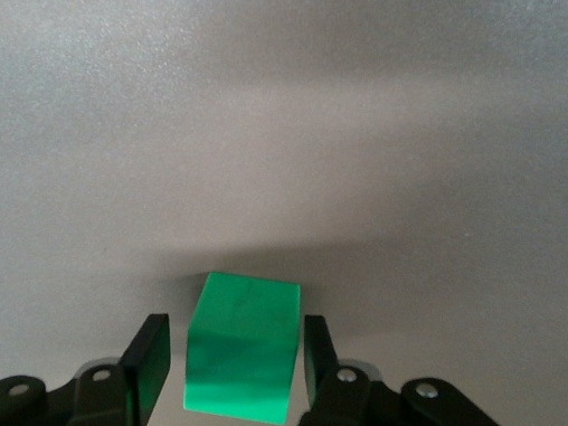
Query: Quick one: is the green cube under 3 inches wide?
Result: Yep.
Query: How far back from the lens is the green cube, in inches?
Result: 5.2 inches.
